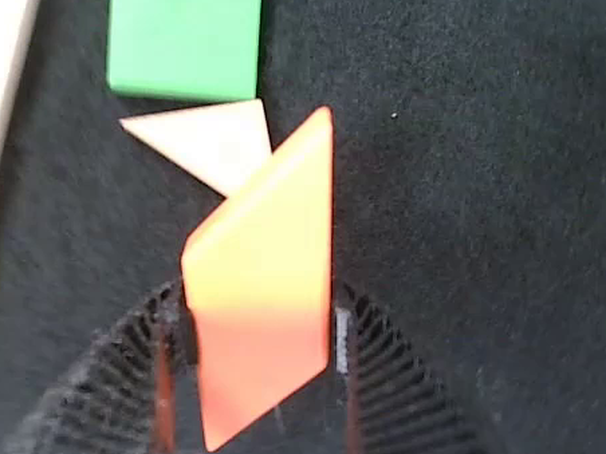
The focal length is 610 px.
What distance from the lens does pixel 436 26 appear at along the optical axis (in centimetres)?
17.0

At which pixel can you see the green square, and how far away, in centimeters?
(187, 18), 15.1 centimeters

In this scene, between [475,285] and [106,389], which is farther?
[475,285]

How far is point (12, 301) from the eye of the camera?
0.15 m

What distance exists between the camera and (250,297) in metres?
0.12

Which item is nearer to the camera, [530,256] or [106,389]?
[106,389]

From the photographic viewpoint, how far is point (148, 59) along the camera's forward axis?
15.0cm

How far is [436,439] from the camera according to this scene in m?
0.09

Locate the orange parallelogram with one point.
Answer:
[263, 229]

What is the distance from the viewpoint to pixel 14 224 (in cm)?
15.3

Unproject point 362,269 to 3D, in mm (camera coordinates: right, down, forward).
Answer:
(17, 12, 170)

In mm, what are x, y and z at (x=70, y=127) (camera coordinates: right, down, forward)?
(-59, -25, 154)

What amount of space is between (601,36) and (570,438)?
119 millimetres

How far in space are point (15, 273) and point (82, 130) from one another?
0.04 m

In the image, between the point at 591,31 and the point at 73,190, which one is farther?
the point at 591,31

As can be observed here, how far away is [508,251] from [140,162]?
107 mm

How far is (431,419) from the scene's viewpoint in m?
0.09

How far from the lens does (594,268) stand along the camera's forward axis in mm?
183

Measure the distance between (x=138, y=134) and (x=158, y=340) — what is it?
2.48 inches
